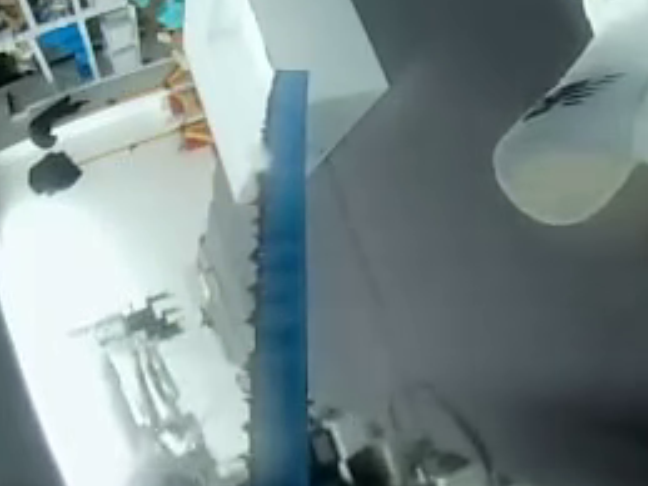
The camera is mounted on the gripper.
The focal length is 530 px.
Question: Determine whether point (58, 472) is located at a distance greater than 200 cm from the camera.
(A) Yes
(B) No
Answer: A

Question: Is it point (206, 83) or point (499, 28) that's closer to the camera?
(A) point (206, 83)
(B) point (499, 28)
Answer: B

Question: What depth would a depth sensor at the camera report for point (96, 261)?
(A) 867.7 cm
(B) 436.3 cm
Answer: B

Question: Find the distance between point (379, 126) and the camera.
(A) 84.1 cm
(B) 51.3 cm
(C) 19.0 cm
(D) 31.2 cm
Answer: B

